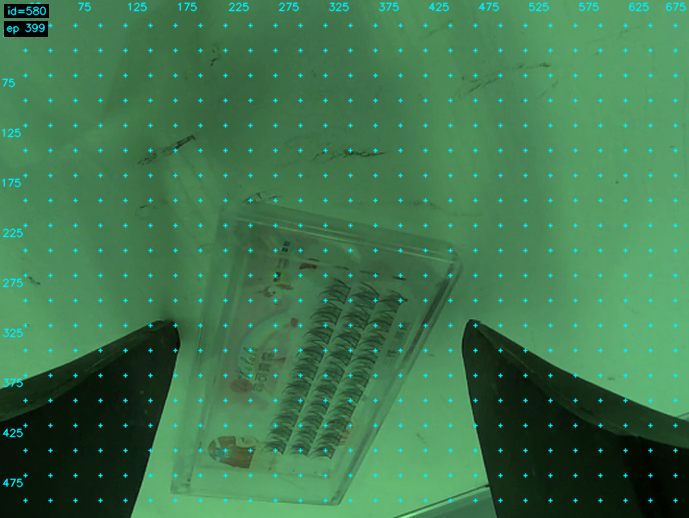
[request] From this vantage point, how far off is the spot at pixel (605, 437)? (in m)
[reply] The camera is 0.069 metres from the spot at pixel (605, 437).
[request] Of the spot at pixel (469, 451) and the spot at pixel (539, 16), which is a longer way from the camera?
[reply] the spot at pixel (469, 451)
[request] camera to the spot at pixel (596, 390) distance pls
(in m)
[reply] The camera is 0.093 metres from the spot at pixel (596, 390).
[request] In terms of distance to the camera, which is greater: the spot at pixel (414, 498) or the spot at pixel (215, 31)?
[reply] Farther: the spot at pixel (414, 498)
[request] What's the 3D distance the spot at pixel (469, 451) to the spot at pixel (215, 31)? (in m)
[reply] I'd say 0.176 metres.
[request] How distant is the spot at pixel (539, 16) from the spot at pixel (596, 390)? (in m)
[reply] 0.078 metres or so.
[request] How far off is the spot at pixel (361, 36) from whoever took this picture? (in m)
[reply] 0.107 metres.
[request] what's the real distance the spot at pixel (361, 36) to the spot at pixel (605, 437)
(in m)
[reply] Around 0.088 metres.
